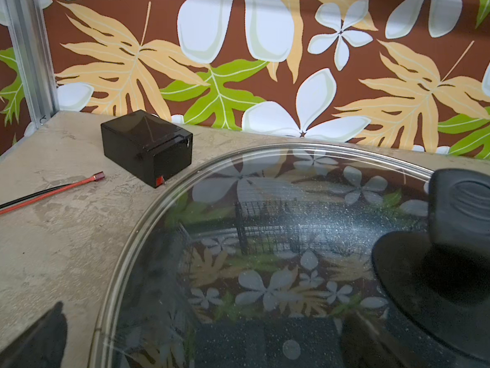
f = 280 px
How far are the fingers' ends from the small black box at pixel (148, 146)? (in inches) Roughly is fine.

Roughly 10 inches.

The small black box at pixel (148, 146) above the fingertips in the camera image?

Yes.

